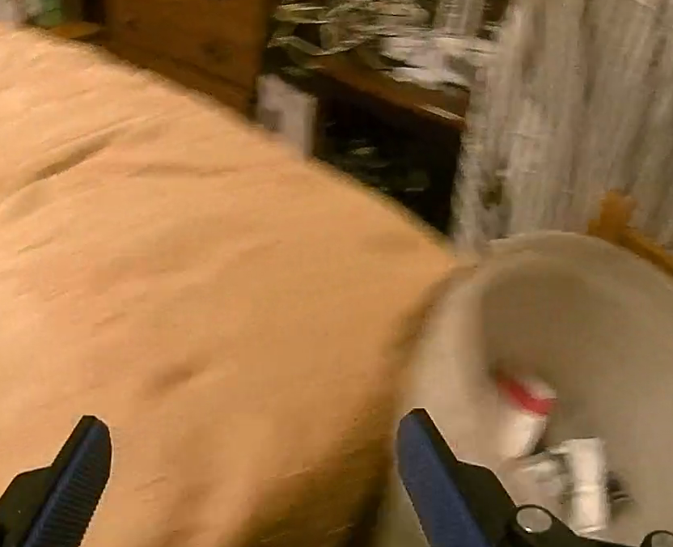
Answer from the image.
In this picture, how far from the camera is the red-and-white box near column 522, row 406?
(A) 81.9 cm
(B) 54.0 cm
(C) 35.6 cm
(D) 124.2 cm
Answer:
(C) 35.6 cm
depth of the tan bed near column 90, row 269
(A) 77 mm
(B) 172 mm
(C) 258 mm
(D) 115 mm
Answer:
(C) 258 mm
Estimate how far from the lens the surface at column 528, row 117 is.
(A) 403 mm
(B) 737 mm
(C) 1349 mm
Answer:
(B) 737 mm
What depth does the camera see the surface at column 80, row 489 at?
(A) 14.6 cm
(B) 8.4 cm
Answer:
(B) 8.4 cm
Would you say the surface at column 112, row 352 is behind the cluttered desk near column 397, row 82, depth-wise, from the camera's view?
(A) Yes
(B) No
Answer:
(B) No
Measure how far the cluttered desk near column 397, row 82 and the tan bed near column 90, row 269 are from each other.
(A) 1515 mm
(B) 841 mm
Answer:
(B) 841 mm
